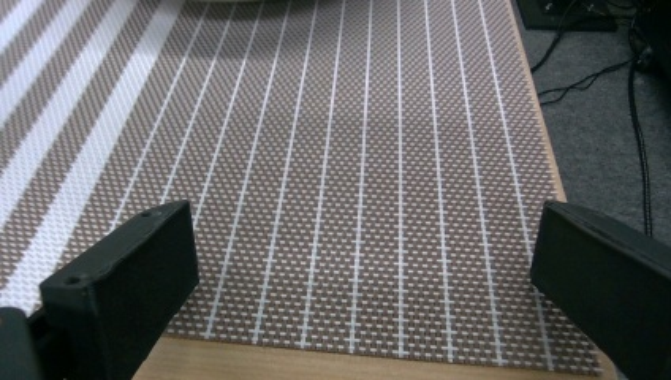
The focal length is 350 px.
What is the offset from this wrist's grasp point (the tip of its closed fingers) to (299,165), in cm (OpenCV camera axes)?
(-2.1, -1.5, 0.6)

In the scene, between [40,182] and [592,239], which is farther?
[40,182]

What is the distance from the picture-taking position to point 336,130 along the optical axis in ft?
0.412

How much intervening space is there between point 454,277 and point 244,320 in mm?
61

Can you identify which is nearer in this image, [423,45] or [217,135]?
[217,135]

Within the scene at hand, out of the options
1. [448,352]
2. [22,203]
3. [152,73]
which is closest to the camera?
[448,352]

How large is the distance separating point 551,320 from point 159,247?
10.1 centimetres

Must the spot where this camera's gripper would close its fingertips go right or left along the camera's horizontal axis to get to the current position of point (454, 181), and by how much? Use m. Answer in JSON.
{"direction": "right", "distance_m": 0.031}

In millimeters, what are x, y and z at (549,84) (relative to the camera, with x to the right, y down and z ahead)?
(654, -319, 1038)

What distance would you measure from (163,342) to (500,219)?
104 mm

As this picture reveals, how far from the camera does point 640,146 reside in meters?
0.924

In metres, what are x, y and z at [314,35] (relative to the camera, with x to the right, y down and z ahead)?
(-0.009, -0.068, 0.151)

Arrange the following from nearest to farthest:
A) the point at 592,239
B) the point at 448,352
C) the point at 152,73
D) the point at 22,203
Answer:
the point at 592,239
the point at 448,352
the point at 22,203
the point at 152,73

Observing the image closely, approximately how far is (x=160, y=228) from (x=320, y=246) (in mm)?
48

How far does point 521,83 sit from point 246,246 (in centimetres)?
12.2

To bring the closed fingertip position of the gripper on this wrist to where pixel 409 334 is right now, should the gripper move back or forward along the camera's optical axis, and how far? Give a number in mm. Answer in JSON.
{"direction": "back", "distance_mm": 20}

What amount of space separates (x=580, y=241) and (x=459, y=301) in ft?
0.121

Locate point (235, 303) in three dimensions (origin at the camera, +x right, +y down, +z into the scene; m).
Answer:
(-0.028, 0.032, 0.096)

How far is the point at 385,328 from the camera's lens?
0.093m

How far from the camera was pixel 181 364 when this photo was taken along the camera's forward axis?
0.292 ft

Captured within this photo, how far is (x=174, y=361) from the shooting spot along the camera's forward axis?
89 mm

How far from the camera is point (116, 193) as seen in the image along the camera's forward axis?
11.3cm

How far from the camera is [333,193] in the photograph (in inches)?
4.45

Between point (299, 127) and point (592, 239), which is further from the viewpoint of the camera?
point (299, 127)

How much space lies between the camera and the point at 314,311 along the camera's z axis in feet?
0.313

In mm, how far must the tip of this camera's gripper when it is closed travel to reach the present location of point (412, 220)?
16

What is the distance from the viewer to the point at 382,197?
0.112m
